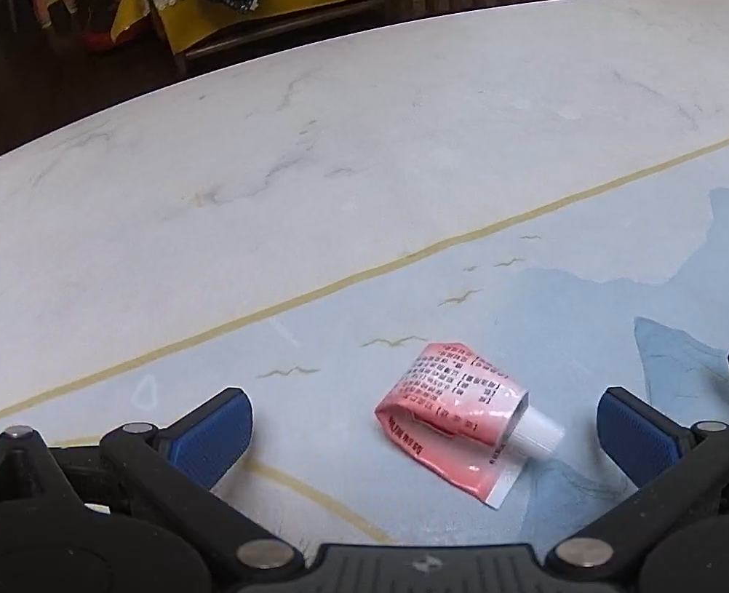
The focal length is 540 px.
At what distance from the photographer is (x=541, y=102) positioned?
0.858ft

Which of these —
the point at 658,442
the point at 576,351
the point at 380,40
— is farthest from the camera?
the point at 380,40

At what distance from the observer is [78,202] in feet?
0.810

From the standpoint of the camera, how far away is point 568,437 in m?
0.159

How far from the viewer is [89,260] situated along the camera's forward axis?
22.2cm

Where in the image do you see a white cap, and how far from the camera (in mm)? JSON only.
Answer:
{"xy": [537, 433], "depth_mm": 135}

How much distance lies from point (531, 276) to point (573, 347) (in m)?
0.033

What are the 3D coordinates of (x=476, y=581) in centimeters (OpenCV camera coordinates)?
(1.2, 3.4, 5.7)

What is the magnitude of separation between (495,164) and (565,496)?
5.84 inches

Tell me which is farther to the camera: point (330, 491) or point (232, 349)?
point (232, 349)

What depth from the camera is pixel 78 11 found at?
232.7 cm

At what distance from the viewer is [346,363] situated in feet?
0.599

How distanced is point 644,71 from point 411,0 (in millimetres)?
605

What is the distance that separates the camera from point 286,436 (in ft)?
0.554

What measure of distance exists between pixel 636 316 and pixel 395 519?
11.2 cm

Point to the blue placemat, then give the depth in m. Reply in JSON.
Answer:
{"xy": [562, 302], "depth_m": 0.189}

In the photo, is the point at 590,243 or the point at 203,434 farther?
the point at 590,243

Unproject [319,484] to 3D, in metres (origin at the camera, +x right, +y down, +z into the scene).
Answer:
(-0.015, 0.057, 0.159)

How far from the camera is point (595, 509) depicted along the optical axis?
0.473 ft
